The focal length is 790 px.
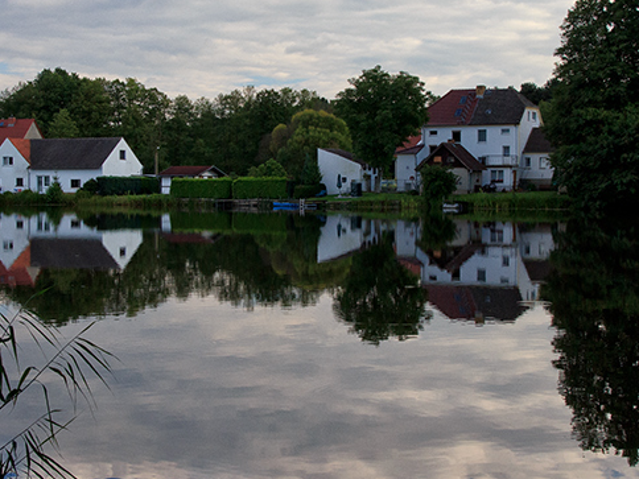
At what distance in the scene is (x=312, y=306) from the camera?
1310 cm

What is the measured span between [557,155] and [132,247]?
2768 cm

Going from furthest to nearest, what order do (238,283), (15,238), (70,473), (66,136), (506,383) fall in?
(66,136) → (15,238) → (238,283) → (506,383) → (70,473)

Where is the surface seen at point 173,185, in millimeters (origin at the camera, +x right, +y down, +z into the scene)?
(-11799, -4376, 62924)

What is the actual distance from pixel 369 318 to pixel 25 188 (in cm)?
6021

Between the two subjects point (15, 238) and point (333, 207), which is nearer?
point (15, 238)

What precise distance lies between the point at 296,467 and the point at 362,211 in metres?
45.6

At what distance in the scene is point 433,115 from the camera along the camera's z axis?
64.8m

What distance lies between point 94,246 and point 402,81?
37.6 metres

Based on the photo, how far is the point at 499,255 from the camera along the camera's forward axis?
2178cm

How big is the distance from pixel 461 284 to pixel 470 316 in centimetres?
372

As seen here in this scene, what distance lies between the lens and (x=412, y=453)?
6.15 meters

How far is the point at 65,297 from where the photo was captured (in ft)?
42.9

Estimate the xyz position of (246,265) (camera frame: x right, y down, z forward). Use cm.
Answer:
(-176, 63, 1885)

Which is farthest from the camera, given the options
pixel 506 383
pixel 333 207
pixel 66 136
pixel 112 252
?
pixel 66 136

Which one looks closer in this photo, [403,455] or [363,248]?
[403,455]

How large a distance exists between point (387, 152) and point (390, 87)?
15.7 feet

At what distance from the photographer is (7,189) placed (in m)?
66.4

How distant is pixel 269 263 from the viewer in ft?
64.4

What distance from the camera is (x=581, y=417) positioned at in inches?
282

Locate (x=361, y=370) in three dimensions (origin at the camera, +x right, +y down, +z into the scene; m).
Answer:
(0.45, 1.42, 8.72)

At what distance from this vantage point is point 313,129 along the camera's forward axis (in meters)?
68.9

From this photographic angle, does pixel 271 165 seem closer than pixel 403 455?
No
